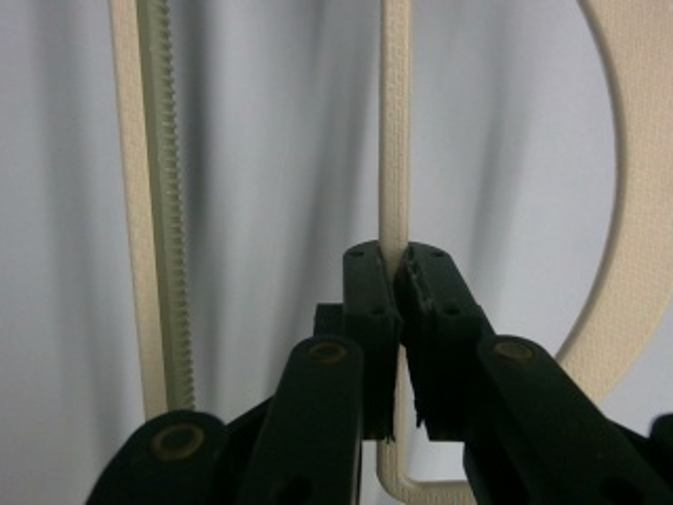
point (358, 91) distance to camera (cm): 16
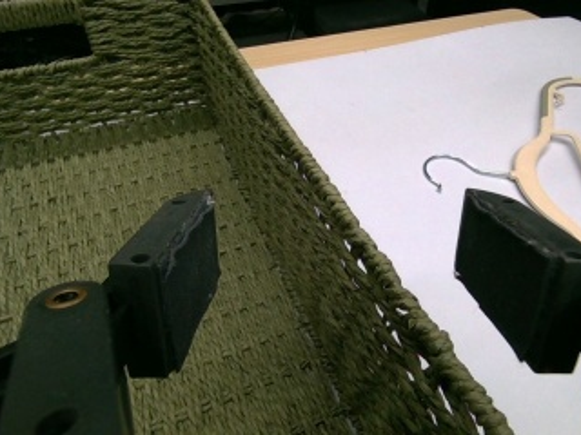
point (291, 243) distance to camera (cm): 23
